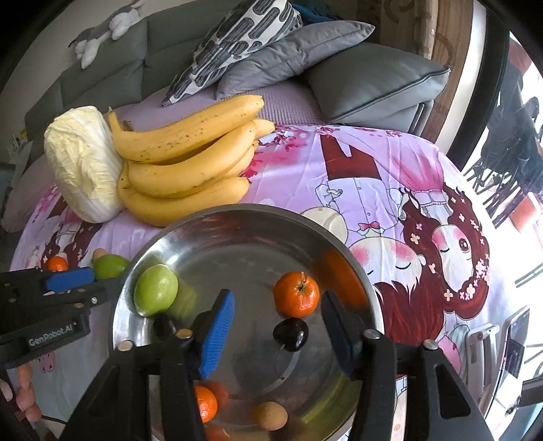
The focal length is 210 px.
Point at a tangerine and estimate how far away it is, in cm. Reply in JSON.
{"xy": [295, 294], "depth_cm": 15.6}
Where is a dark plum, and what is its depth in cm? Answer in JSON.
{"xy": [290, 334], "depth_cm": 14.9}
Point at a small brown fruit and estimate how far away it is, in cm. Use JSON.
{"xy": [270, 416], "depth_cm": 11.3}
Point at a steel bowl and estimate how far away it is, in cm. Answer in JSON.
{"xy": [237, 221], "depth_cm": 20.1}
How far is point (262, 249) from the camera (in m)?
0.21
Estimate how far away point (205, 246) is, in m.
0.21
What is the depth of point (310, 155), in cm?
28.8
